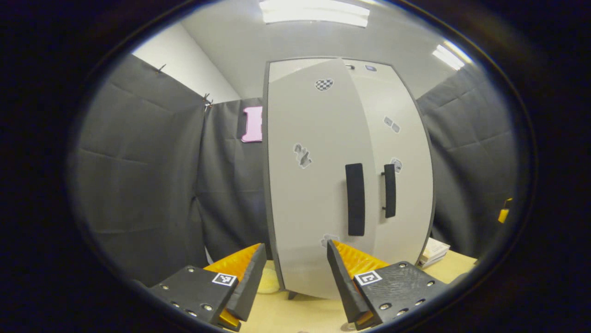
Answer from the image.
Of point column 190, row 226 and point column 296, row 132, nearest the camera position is point column 296, row 132.
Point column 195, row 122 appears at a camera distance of 32.2 inches.
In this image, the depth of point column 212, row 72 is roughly 54.6 inches.
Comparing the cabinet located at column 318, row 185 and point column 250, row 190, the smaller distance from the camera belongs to the cabinet located at column 318, row 185.
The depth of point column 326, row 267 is 12.7 inches.
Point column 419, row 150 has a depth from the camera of 12.9 inches.
